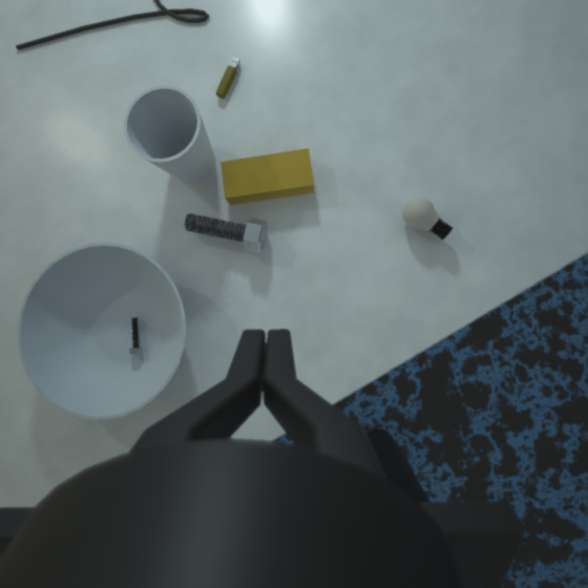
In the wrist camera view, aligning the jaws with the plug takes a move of 6.2 cm left and 11.0 cm up.
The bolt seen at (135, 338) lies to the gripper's left.
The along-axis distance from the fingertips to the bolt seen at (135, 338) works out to 22.2 cm.
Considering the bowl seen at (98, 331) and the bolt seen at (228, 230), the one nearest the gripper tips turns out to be the bolt.
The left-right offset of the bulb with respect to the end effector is 13.9 cm right.
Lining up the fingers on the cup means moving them 12.1 cm left and 5.6 cm up.
